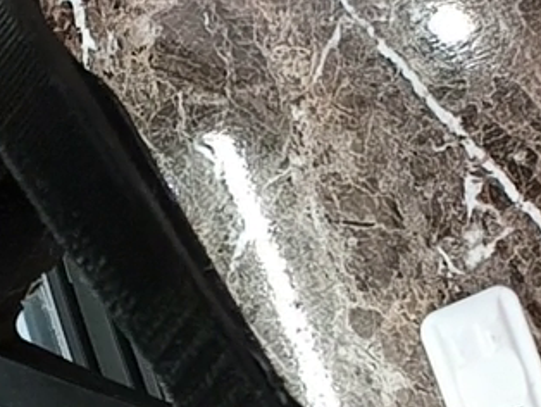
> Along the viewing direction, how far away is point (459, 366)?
10 inches
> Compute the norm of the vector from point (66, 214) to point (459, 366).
9 inches
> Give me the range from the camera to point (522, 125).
10 inches
